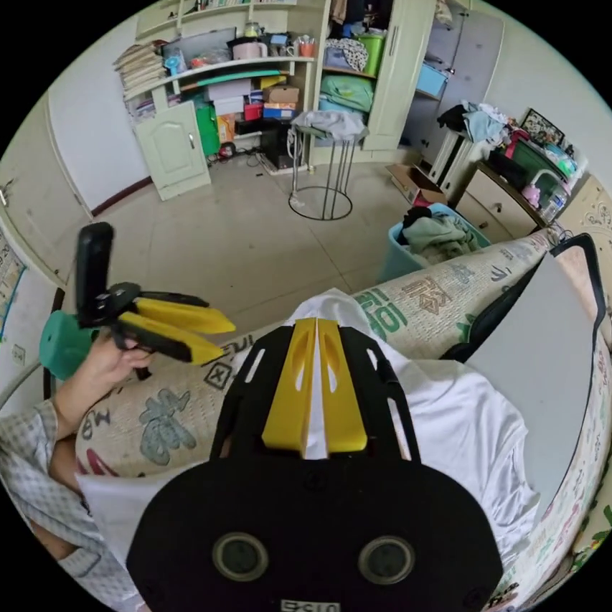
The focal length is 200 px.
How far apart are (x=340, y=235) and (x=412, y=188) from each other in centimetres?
76.5

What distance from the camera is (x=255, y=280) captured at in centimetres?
92.8

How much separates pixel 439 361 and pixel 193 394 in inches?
12.31

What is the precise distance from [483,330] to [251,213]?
129.3 cm

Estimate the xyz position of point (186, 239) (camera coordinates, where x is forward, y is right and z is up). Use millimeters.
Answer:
(1075, -713, 404)

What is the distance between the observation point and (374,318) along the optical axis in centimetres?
28.2

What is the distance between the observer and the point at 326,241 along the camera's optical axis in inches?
42.10

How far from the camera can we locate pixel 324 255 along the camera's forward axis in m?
1.017

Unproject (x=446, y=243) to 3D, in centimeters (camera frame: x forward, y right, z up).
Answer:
(63.3, 52.3, 24.8)

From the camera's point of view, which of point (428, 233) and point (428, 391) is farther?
point (428, 233)

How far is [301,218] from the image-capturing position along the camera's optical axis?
45.99 inches

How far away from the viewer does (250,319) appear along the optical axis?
0.829 metres

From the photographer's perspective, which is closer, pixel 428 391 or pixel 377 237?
pixel 428 391

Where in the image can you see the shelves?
[210, 63]

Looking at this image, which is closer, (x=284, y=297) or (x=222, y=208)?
(x=284, y=297)

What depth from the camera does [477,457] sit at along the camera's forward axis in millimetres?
159

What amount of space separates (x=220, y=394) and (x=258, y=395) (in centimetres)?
17.6

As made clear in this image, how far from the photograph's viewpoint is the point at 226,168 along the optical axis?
5.113 ft
